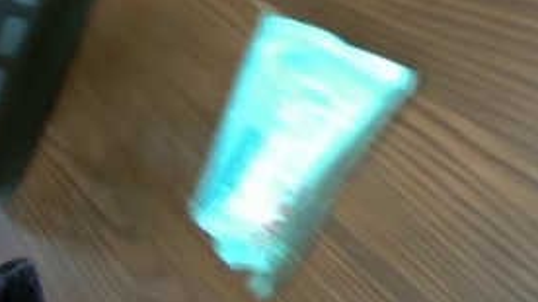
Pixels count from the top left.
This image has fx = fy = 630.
Prompt: the teal plastic pouch, width
Response: 6.6 cm

Prompt: how big is the teal plastic pouch lengthwise
Response: 11.0 cm

